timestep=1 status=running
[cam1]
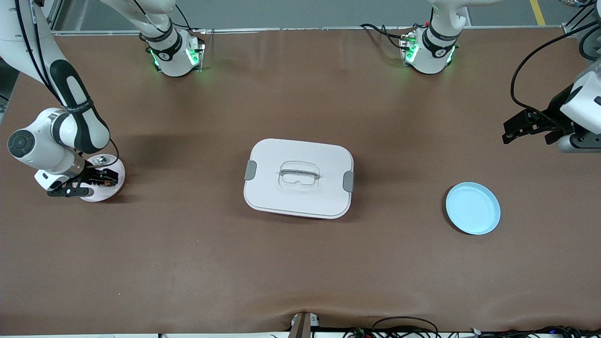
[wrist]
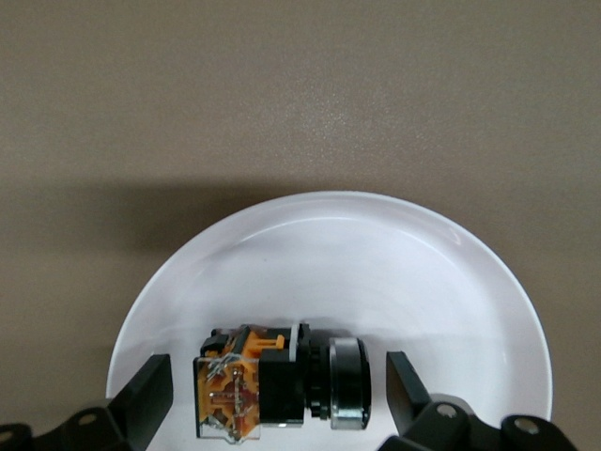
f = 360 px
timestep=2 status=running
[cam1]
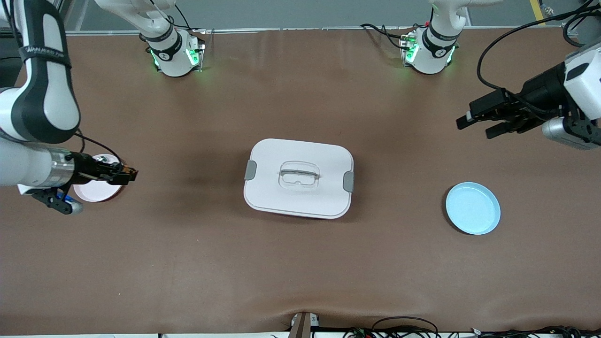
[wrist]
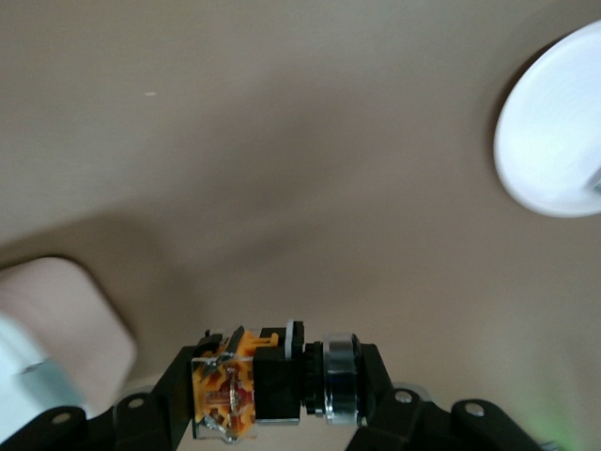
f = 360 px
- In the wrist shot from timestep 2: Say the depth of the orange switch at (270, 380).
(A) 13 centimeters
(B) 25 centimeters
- (A)
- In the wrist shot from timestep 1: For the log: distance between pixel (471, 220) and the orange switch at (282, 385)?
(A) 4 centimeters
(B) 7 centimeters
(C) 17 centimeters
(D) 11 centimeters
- (D)
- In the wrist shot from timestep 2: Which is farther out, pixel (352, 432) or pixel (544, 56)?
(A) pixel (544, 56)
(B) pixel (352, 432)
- (B)
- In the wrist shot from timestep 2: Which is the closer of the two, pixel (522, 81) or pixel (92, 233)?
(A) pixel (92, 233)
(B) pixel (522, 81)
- (B)
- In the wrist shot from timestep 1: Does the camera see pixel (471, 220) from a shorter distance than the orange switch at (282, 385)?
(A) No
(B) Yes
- (A)
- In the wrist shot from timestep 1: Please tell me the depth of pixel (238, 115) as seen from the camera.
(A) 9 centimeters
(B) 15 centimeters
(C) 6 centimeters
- (B)
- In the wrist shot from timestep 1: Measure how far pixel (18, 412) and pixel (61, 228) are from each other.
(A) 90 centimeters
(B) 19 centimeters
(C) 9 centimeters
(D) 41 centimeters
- (C)
